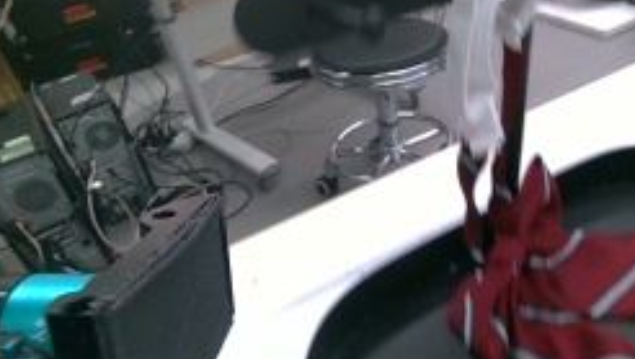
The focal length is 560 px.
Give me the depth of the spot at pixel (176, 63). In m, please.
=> Approximately 1.76 m.
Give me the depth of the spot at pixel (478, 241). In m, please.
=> Approximately 0.28 m.
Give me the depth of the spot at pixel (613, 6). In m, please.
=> Approximately 2.17 m.
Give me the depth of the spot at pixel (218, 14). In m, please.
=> Approximately 1.81 m.
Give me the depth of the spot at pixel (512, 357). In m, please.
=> Approximately 0.25 m.
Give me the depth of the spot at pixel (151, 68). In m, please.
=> Approximately 2.75 m.
